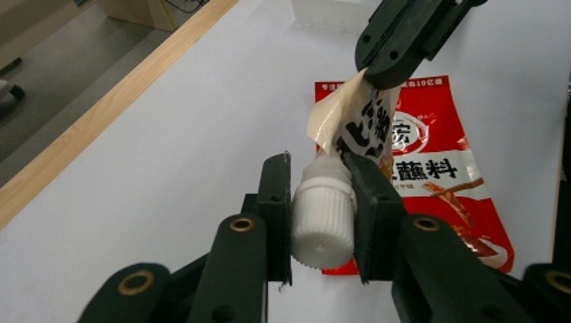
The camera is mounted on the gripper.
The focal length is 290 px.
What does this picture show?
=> Black gripper fingers hold the white cap of a pouch while another black gripper holds its other end, above a red packet on a white table.
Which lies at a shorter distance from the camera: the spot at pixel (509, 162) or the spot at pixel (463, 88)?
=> the spot at pixel (509, 162)
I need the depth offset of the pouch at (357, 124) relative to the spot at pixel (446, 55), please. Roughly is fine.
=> -10 inches
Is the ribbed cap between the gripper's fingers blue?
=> No, the ribbed cap is white.
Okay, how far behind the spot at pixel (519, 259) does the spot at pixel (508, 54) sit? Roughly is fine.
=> 5 inches
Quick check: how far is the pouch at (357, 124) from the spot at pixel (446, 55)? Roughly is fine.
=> 13 inches
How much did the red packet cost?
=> The photo can't tell.
